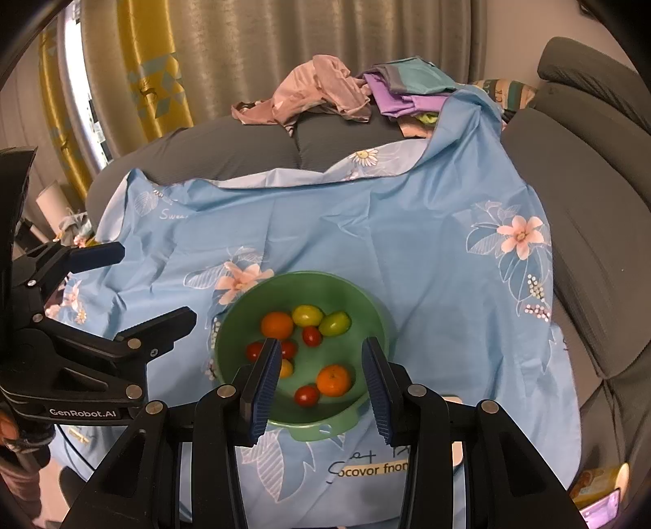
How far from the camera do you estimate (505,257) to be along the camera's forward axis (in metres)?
0.410

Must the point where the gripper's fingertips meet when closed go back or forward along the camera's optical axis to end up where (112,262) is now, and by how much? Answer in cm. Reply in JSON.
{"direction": "forward", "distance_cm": 2.3}

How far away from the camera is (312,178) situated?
56.3 cm

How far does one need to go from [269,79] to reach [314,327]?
96.2 cm

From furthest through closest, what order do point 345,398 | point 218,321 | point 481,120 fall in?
point 481,120, point 218,321, point 345,398

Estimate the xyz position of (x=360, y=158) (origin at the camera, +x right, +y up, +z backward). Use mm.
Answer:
(83, 280, -532)

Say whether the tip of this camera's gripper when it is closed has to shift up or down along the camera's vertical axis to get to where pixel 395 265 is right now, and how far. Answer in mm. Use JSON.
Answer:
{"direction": "up", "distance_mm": 63}

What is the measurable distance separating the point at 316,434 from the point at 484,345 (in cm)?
29.0

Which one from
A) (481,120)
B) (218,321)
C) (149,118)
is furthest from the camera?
(149,118)

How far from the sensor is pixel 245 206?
0.597 meters

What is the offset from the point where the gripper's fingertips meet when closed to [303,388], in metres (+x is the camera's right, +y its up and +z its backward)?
(-0.028, -0.101, -0.164)

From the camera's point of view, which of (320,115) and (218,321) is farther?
(320,115)

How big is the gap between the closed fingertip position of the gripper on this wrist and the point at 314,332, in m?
0.218

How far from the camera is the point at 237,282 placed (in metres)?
0.415

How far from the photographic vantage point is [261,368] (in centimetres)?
9.1

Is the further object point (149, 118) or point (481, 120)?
point (149, 118)

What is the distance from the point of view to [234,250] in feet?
1.611

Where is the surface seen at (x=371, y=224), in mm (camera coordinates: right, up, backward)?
(98, 116, -512)

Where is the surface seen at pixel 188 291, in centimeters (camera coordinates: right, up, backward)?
(-25.2, -2.2, -41.9)

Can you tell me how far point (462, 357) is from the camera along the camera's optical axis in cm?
32.4

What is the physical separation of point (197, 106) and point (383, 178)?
2.838 ft

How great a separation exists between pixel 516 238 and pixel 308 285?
429mm

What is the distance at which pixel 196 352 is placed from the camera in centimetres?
35.4

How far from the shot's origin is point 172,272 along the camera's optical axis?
44.7 cm

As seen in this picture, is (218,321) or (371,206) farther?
(371,206)

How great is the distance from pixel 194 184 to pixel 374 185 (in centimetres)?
44.6

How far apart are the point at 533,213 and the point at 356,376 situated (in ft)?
1.570
